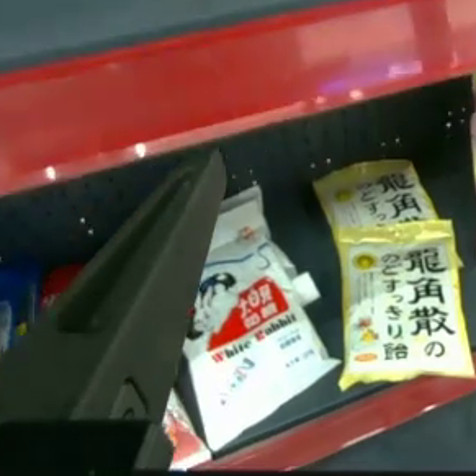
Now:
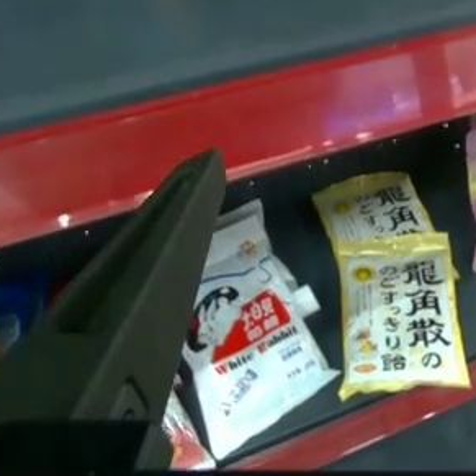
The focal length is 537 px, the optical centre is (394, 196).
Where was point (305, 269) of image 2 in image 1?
[304, 256]
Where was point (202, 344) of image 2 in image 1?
[198, 331]
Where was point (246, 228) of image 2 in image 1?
[244, 214]
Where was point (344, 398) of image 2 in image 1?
[344, 388]
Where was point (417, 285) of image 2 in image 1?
[420, 273]
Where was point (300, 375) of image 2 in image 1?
[298, 364]
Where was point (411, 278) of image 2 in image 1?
[414, 266]
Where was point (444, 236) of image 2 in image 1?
[447, 223]
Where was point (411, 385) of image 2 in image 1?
[413, 374]
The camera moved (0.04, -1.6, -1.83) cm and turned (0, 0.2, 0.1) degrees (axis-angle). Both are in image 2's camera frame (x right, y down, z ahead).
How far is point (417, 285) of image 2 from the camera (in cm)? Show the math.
Same point in image 1: (420, 273)
Lens distortion: small
Without the rotation = (420, 273) rotated by (0, -0.2, -0.1) degrees = (418, 273)
Parallax in y = 273 - 285 = -12 px
Pixels from centre = 273 - 196 = 77 px
Depth = (focal length × move down - pixels from centre × move ahead) / parallax = (537 × (-1.6) - 77 × (-1.83)) / (-12) = (-859.2 - (-140.91)) / (-12) = -718.29 / (-12) = 59.9 cm
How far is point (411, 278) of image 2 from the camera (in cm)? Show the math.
Same point in image 1: (414, 266)
Lens distortion: small
Without the rotation = (414, 266) rotated by (0, -0.2, -0.1) degrees = (412, 266)
Parallax in y = 266 - 278 = -12 px
Pixels from centre = 266 - 196 = 70 px
Depth = (focal length × move down - pixels from centre × move ahead) / parallax = (537 × (-1.6) - 70 × (-1.83)) / (-12) = (-859.2 - (-128.1)) / (-12) = -731.1 / (-12) = 60.9 cm
